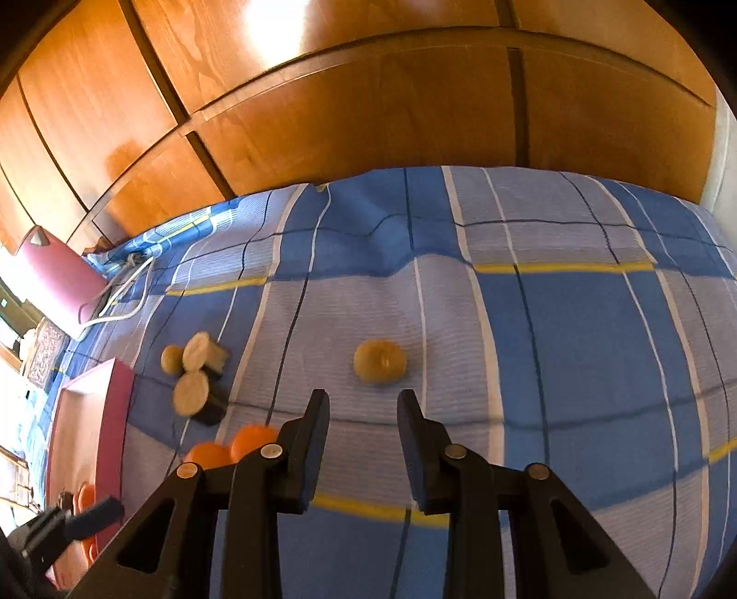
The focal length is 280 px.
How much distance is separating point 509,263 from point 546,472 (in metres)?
0.155

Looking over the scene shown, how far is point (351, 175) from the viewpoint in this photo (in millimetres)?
307

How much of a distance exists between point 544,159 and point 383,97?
0.195 meters

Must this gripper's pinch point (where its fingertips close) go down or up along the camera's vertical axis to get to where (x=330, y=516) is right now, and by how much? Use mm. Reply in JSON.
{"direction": "down", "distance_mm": 65}

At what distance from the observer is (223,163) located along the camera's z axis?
0.994 feet

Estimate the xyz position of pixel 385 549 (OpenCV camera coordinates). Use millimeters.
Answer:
(11, 111, 105)

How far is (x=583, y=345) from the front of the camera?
132mm

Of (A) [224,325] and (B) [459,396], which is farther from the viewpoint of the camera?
(A) [224,325]

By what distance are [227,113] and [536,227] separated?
1.158 feet

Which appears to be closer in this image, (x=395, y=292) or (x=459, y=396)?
(x=459, y=396)

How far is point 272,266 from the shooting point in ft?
0.788

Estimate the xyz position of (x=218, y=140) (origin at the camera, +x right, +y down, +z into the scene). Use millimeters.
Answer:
(-185, -232, 274)

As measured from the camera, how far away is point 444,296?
0.539 ft

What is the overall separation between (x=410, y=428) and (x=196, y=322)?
0.235 metres

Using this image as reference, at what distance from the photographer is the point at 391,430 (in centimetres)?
14.2

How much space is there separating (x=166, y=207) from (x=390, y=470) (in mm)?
491

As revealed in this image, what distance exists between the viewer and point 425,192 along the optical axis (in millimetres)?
234

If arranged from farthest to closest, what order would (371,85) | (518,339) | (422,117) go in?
(422,117) → (371,85) → (518,339)

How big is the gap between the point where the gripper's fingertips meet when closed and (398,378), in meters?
0.031

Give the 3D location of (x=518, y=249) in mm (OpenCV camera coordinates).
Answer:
(116, -53, 182)

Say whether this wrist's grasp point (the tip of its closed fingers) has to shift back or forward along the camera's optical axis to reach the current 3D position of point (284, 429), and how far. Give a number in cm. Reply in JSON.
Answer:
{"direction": "back", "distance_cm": 3.9}

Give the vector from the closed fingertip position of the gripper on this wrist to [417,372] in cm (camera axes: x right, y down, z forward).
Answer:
(2.9, -0.8, 2.5)

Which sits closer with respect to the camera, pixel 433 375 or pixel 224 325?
pixel 433 375

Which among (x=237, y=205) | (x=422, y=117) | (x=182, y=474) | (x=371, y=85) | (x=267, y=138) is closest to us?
(x=182, y=474)

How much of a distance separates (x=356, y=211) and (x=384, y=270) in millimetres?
80

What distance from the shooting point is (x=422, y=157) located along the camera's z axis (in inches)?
10.90

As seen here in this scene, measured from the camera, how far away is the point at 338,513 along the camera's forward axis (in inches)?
4.82
